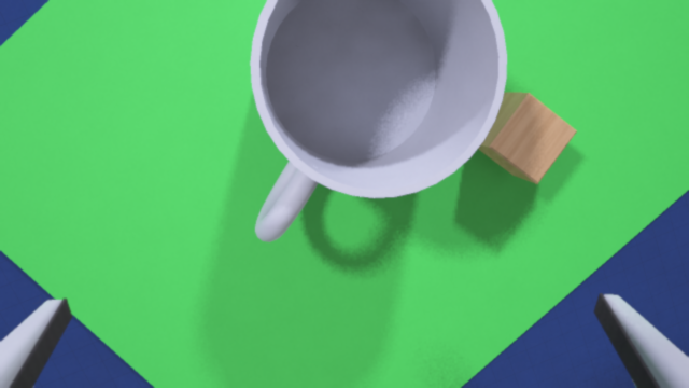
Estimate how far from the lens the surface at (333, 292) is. 11.7 inches
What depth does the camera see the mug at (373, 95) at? 10.8 inches
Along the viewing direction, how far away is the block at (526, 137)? 10.2 inches
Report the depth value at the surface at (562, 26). 11.2 inches
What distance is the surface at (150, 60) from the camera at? 10.4 inches
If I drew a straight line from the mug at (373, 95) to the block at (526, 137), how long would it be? 3.0 inches
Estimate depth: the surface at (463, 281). 11.9 inches
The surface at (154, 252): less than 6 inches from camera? No
